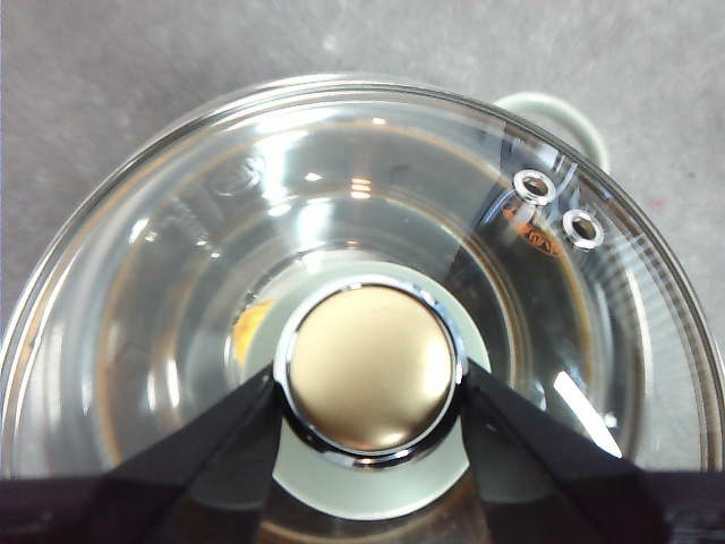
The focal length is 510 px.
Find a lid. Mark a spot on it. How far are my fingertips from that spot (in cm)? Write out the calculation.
Where the fingertips would meet: at (375, 396), depth: about 12.3 cm
Lid: at (104, 351), depth: about 15.4 cm
Ahead = object depth - fingertip depth = 15.4 - 12.3 = 3.1 cm
Right of the fingertips: about -8.0 cm
Down from the fingertips: about -0.6 cm
Straight-line distance = sqrt(ahead^2 + right^2 + down^2) = sqrt(3.1^2 + (-8.0)^2 + (-0.6)^2) = 8.6 cm
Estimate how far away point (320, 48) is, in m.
0.382
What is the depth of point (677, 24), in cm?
41.5
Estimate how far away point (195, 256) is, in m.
0.171
